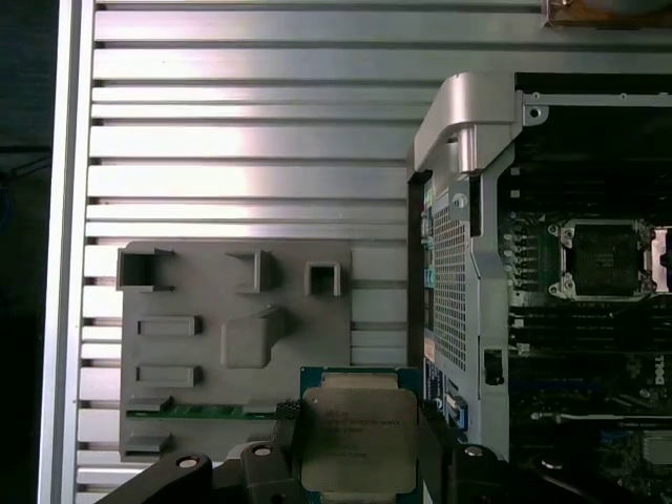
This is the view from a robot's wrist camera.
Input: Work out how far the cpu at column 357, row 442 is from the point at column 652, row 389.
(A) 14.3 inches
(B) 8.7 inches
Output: (A)
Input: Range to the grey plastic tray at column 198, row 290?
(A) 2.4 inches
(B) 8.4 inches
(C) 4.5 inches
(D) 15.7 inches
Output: (D)
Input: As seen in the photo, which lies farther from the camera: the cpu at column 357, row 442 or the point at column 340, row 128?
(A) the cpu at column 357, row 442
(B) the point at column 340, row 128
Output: (B)
